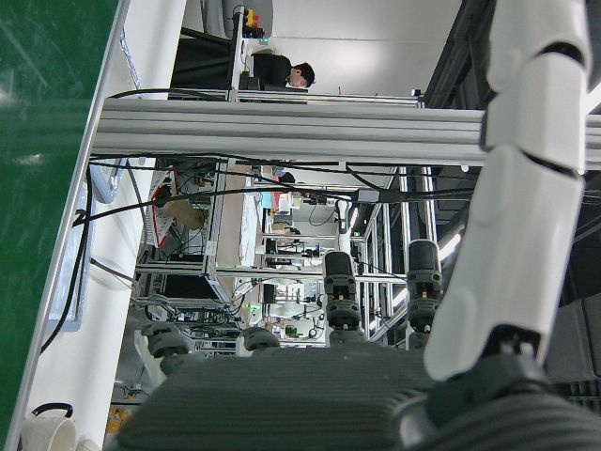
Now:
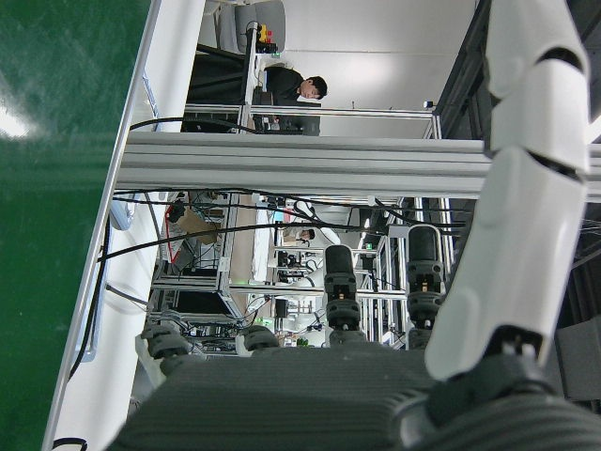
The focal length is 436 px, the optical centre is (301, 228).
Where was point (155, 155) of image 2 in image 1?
[136, 120]
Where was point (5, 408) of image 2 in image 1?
out of view
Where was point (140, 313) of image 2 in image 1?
[125, 289]
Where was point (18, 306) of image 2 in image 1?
[3, 233]
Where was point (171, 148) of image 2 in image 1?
[152, 115]
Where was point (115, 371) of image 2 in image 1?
[100, 344]
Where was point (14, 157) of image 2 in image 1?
out of view
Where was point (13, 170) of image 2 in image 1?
out of view
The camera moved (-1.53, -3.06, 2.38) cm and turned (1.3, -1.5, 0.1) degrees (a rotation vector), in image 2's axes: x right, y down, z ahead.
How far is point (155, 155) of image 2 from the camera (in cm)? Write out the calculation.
In image 1: (136, 120)
Lens distortion: small
With the camera's turn undone = (136, 120) rotated by (-1.3, 1.5, -0.1) degrees = (150, 132)
Shift in y = 132 - 155 = -23 px
Pixels from centre = 132 - 228 = -96 px
Depth = (focal length * move down - pixels from centre * move ahead) / shift = (436 * (-3.06) - (-96) * 2.38) / (-23) = (-1334.16 - (-228.48)) / (-23) = -1105.68 / (-23) = 48.1 cm
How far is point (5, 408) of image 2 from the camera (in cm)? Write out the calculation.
In image 1: out of view, so can't triangulate
Depth by eye: about 21.3 cm
